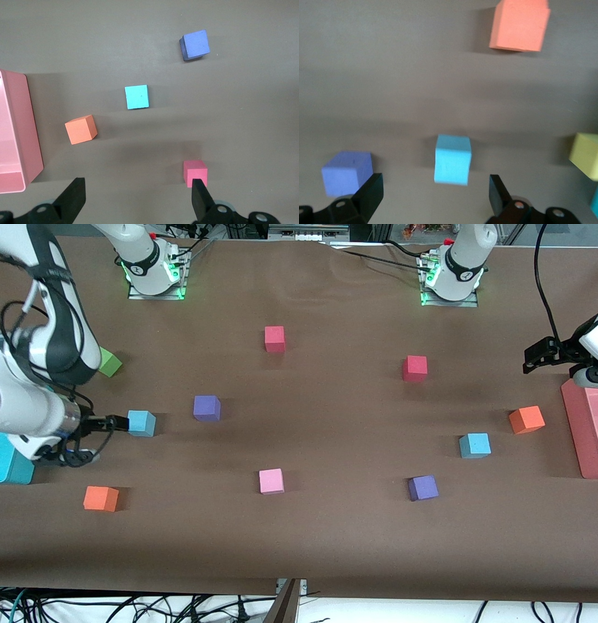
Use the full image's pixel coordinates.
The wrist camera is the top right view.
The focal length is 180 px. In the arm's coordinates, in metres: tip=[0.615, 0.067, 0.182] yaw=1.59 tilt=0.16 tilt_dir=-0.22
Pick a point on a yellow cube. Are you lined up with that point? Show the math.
Yellow cube: pixel (586, 154)
Where the gripper would land: (446, 118)
Error right in the picture ≈ 0.248 m
Error up in the picture ≈ -0.058 m
Picture right, in the arm's axes = (cos(yaw), sin(yaw)) = (cos(1.59), sin(1.59)) = (-0.019, 1.000)
Picture up, in the arm's axes = (-sin(yaw), cos(yaw)) = (-1.000, -0.019)
Move = error right × picture right + error up × picture up = 0.248 × (-0.019, 1.000) + (-0.058) × (-1.000, -0.019) = (0.053, 0.249) m
Target = tip + move = (0.615, 0.067) + (0.053, 0.249) = (0.668, 0.316) m
Length of the move = √(0.053² + 0.249²) = 0.255 m
Lined up (within 0.02 m)? 0.255 ≥ 0.02, so no
